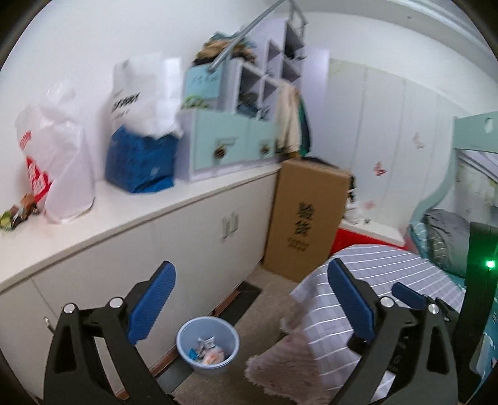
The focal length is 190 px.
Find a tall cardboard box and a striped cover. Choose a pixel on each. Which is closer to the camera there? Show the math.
Tall cardboard box: pixel (307, 218), depth ≈ 118.3 cm
Striped cover: pixel (389, 280), depth ≈ 38.8 cm
Compare the depths: 38.8 < 118.3
Closer to the camera: striped cover
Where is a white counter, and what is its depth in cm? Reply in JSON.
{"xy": [131, 215], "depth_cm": 43.5}
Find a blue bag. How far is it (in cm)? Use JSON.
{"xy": [140, 159], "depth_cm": 53.6}
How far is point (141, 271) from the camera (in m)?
0.473
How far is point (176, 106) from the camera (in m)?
0.554
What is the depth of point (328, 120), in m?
1.527
